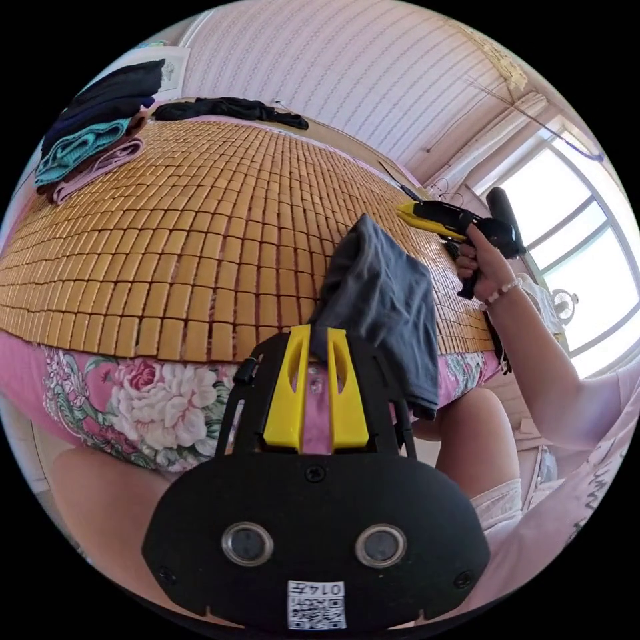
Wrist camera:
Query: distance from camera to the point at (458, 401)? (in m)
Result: 0.407
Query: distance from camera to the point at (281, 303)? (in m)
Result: 0.229
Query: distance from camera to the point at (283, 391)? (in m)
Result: 0.077
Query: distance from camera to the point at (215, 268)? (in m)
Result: 0.203
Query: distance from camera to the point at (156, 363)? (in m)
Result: 0.138
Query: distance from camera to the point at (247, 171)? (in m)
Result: 0.310
